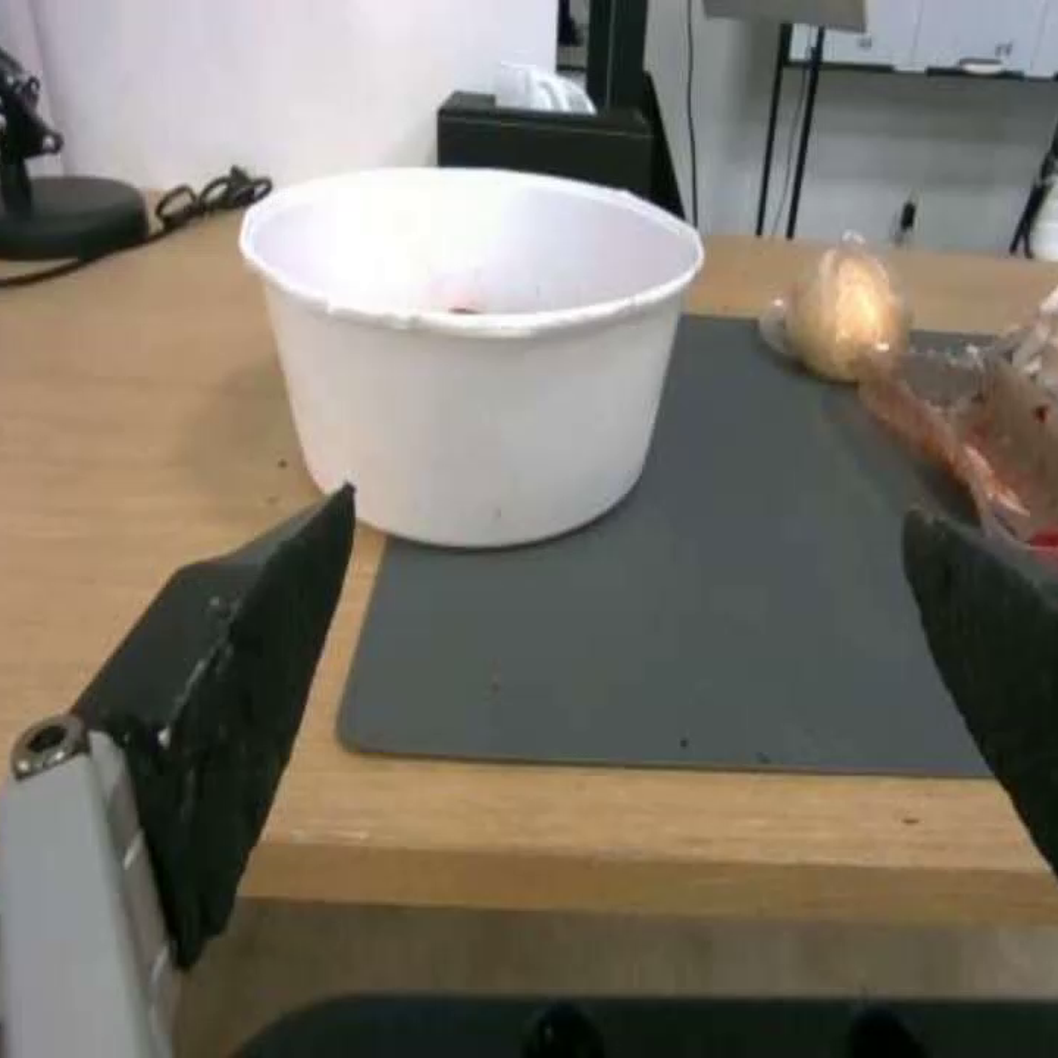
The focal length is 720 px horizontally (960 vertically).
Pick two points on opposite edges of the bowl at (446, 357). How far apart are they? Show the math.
True size ≈ 18.1 cm
Edge pixels: (278, 351), (668, 365)
Size in pixels = √((668 − 278)² + (365 − 351)²) = 390 px
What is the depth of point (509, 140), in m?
0.672
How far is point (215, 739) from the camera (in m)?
0.085
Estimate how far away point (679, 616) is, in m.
0.322
